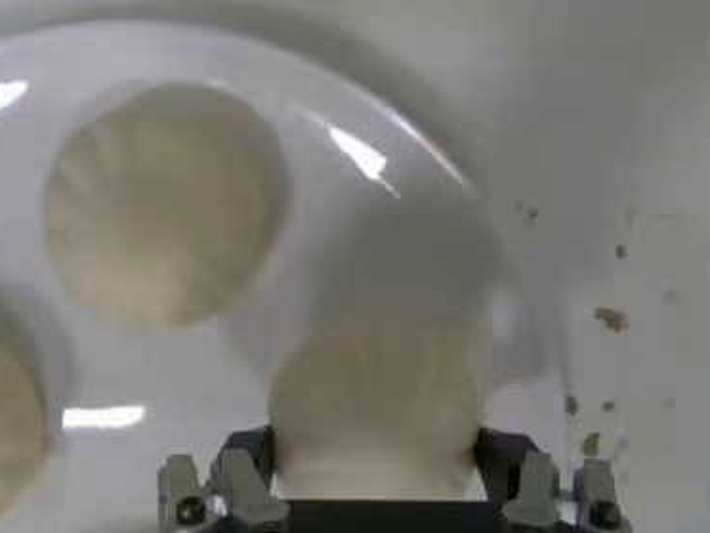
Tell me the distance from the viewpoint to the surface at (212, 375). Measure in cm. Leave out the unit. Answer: 26.6
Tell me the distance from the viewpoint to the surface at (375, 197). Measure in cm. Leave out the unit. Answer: 27.4
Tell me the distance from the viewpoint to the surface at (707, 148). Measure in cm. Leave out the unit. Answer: 30.3
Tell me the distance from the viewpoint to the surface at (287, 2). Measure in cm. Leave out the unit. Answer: 28.1
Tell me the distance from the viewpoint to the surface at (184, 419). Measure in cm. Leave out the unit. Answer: 26.6
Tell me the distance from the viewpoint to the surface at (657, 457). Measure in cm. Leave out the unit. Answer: 29.9
